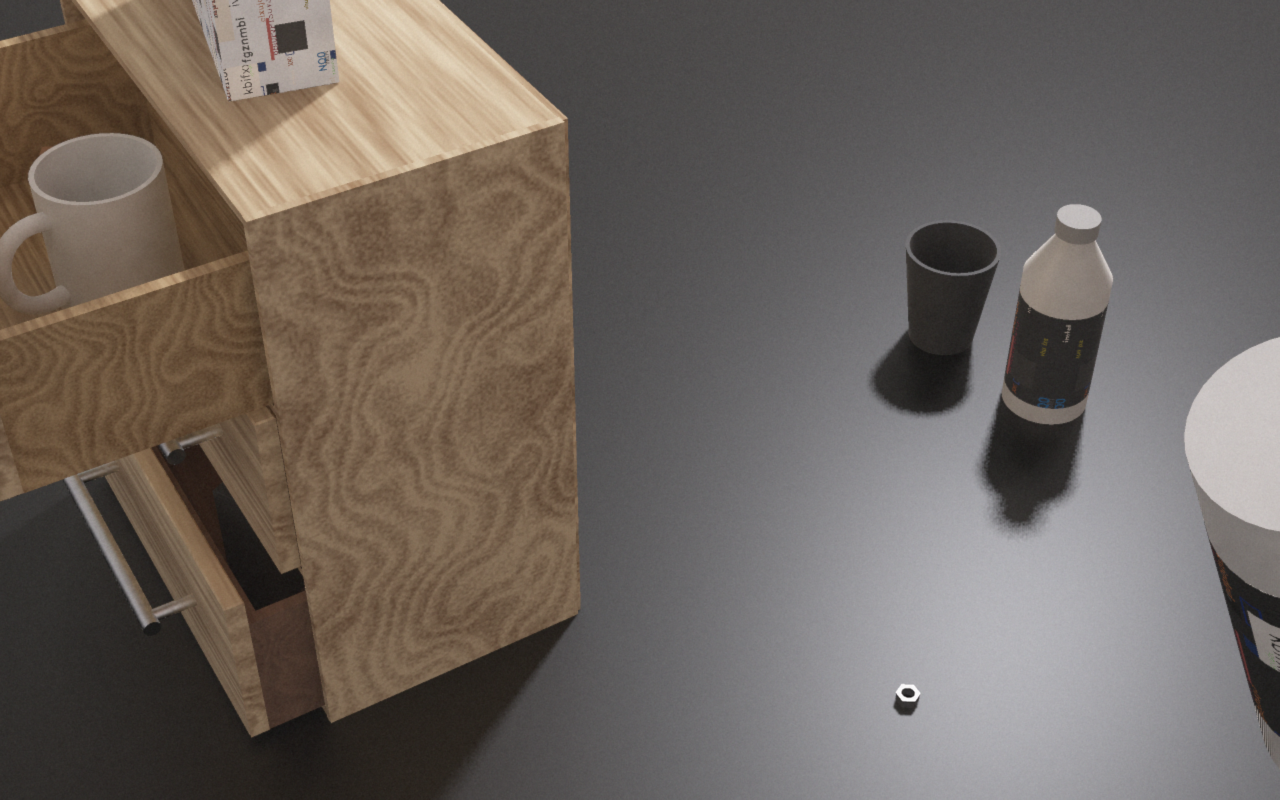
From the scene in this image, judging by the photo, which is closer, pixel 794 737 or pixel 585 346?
pixel 794 737

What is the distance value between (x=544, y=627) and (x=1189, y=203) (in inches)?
28.45

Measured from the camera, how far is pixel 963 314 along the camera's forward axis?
134.4 cm

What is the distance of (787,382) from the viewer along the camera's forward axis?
135.0 centimetres

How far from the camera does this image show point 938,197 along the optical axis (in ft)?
5.05

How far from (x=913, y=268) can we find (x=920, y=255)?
0.04m

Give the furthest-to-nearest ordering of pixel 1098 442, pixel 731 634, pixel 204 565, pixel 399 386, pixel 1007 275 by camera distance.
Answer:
pixel 1007 275 → pixel 1098 442 → pixel 731 634 → pixel 204 565 → pixel 399 386

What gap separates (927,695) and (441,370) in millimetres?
377

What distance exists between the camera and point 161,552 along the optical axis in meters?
1.14

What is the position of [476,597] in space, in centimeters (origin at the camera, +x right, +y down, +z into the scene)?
(-10.1, 12.2, 110.6)

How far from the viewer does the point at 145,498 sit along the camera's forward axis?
1.12 metres

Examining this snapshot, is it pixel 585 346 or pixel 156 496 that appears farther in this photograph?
pixel 585 346

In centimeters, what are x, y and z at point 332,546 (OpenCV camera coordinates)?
(-17.4, 8.3, 101.4)

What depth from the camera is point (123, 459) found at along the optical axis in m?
1.15

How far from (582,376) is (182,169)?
1.226 ft

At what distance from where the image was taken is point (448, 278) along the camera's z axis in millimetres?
946

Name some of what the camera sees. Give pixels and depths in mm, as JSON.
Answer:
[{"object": "nut", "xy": [907, 691], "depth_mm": 1117}, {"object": "mug", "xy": [95, 230], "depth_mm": 941}]

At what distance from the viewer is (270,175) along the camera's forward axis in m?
0.89
